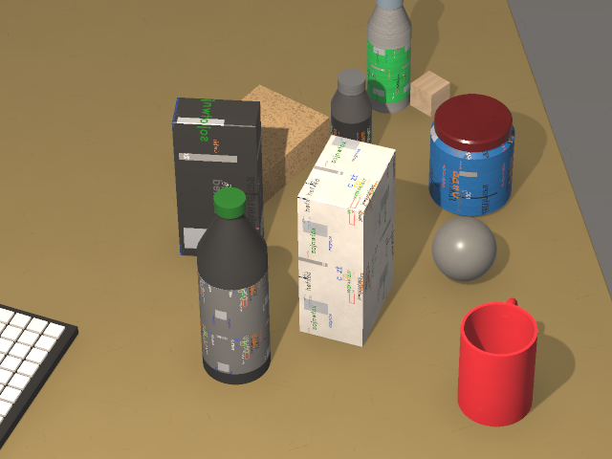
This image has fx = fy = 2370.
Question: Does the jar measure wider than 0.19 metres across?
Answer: No.

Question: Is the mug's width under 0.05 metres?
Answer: No.

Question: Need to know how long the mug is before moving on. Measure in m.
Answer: 0.12 metres.

